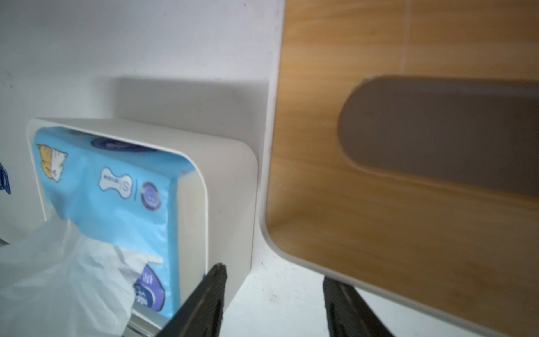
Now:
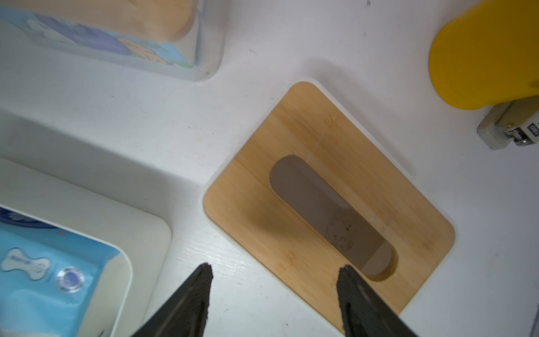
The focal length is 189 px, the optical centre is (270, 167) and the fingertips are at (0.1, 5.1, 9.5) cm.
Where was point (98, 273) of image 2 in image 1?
[173, 189]
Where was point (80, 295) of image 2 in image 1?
[163, 213]
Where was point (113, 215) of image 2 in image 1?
[189, 138]
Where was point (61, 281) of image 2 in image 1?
[144, 199]
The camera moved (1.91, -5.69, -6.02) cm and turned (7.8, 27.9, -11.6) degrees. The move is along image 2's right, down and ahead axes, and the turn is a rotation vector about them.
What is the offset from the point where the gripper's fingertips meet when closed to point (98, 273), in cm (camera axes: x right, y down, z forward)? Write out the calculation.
In image 1: (173, 189)
Lens distortion: small
With the camera's turn undone = (173, 189) rotated by (-7.8, -27.9, 11.6) degrees = (-14, 191)
Disparity in x = -14 - 98 = -112 px
Pixels from centre = -14 - 270 = -284 px
Depth = (focal length · move right - pixels from centre · move ahead) / disparity = (189 · 1.91 - (-284) · (-6.02)) / (-112) = (360.99 - 1709.68) / (-112) = -1348.69 / (-112) = 12.0 cm
Right of the camera ≈ -11.0 cm
Down from the camera ≈ 6.3 cm
Offset = (right, down, depth) - fingertips = (-11.0, 6.3, 12.0) - (0.1, 5.1, 9.5) = (-11.1, 1.2, 2.5) cm
Would closing now pinch that exact spot? no
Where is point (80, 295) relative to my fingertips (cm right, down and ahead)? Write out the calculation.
In image 1: (163, 213)
Lens distortion: small
With the camera's turn undone = (163, 213) rotated by (-7.8, -27.9, 11.6) degrees = (-59, 229)
Disparity in x = -59 - 80 = -139 px
Pixels from centre = -59 - 270 = -329 px
Depth = (focal length · move right - pixels from centre · move ahead) / disparity = (189 · 1.91 - (-329) · (-6.02)) / (-139) = (360.99 - 1980.58) / (-139) = -1619.59 / (-139) = 11.7 cm
Right of the camera ≈ -11.8 cm
Down from the camera ≈ 7.4 cm
Offset = (right, down, depth) - fingertips = (-11.8, 7.4, 11.7) - (0.1, 5.1, 9.5) = (-11.9, 2.3, 2.2) cm
Would closing now pinch that exact spot? no
